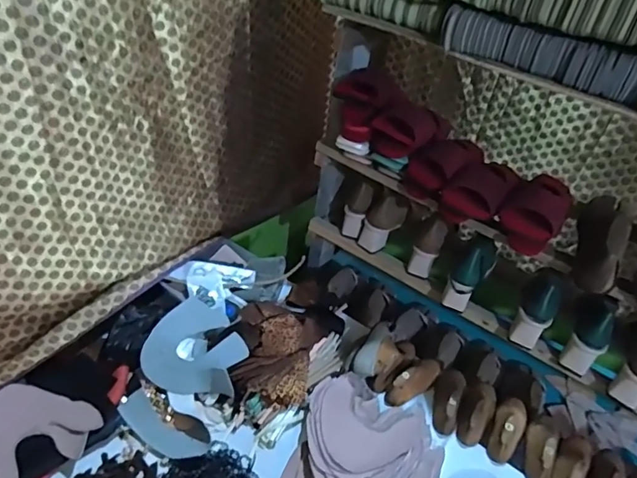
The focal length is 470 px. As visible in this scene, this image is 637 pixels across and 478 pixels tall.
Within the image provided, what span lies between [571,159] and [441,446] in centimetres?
65.2

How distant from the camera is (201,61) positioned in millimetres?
844

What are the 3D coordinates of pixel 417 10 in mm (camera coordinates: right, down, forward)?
(154, -356, 745)

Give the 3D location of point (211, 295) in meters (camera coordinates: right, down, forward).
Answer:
(-0.217, 0.113, 0.952)

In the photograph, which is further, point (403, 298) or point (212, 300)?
point (403, 298)

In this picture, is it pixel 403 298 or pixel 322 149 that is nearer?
pixel 322 149

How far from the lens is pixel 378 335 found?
2.942ft

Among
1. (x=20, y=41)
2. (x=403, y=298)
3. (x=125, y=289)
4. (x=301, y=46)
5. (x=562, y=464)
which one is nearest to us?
(x=20, y=41)

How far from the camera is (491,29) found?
68.0cm

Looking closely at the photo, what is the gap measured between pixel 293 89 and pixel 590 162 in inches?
26.03

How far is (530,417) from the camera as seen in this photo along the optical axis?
89.7 cm

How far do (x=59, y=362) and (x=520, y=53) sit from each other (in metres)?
0.894

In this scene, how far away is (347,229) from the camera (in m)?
1.049

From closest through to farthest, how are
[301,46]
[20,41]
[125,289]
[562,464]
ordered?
[20,41] < [562,464] < [125,289] < [301,46]

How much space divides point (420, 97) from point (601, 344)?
66.0cm

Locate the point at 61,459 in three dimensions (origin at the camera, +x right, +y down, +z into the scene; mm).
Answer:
(-385, 329, 701)

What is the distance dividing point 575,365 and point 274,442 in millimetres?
537

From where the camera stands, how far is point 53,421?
750 mm

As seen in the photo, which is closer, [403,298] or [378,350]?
[378,350]

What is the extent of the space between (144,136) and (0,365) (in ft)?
1.536

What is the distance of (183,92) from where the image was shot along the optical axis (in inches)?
33.55

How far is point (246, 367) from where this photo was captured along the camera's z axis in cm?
81.1

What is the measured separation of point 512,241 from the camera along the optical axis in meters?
0.784
